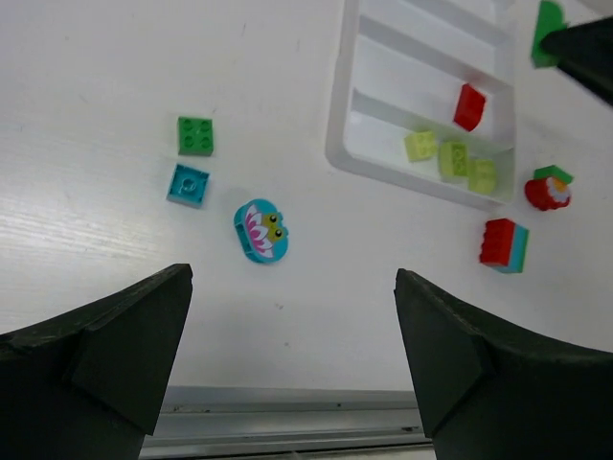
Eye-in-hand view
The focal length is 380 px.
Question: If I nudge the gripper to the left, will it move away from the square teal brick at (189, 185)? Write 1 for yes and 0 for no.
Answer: 0

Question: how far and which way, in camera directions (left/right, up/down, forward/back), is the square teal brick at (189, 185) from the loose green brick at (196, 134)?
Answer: left by 0.007 metres, down by 0.048 metres, back by 0.002 metres

